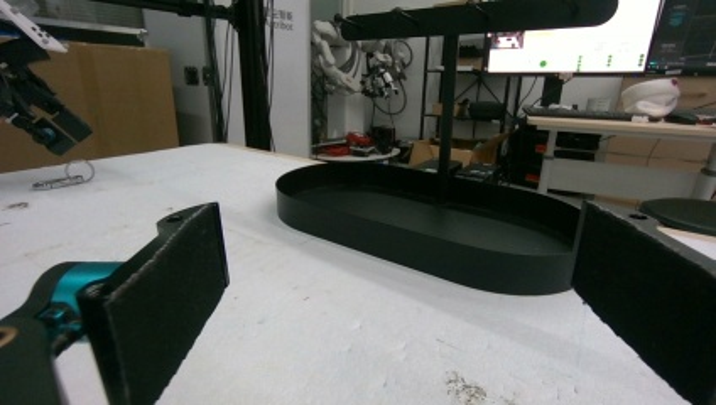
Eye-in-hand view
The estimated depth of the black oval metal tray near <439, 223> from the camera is three hundred fifty-three millimetres.
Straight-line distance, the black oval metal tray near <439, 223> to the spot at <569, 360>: one hundred eighty-two millimetres.
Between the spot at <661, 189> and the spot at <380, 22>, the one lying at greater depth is the spot at <661, 189>.
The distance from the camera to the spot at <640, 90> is one thousand four hundred sixty-one millimetres.
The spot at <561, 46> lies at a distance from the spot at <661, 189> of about seven hundred sixty millimetres.
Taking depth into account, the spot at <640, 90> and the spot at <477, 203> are one thousand five hundred fifty-one millimetres apart.
